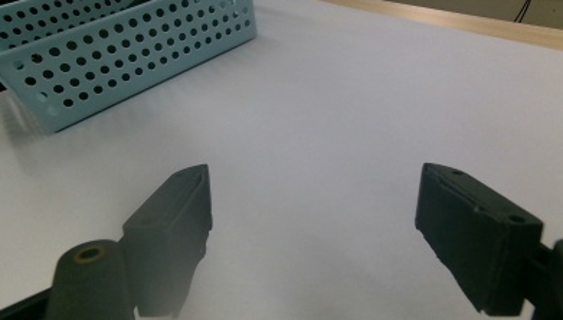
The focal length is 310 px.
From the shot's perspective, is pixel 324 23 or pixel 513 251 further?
pixel 324 23

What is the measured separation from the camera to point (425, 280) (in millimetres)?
162

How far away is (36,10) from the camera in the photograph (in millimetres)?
415

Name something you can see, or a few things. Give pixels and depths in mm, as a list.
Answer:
- basket [127, 41]: 315 mm

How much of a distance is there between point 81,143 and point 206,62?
0.547 ft

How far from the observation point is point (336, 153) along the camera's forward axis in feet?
0.787

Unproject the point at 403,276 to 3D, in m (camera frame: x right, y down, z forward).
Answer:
(0.066, 0.062, 0.165)

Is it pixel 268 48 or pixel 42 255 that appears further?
pixel 268 48

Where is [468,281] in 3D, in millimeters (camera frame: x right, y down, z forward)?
(46, 30, 76)

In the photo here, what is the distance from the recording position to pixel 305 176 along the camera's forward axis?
0.745ft

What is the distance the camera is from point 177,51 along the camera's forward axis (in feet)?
1.154

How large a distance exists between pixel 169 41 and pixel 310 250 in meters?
0.281

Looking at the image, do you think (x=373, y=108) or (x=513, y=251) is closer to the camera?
(x=513, y=251)

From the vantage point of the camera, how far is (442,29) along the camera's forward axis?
360mm

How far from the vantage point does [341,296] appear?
162 millimetres

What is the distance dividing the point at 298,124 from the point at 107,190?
6.43 inches

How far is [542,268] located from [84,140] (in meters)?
0.342

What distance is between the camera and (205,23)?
358 millimetres
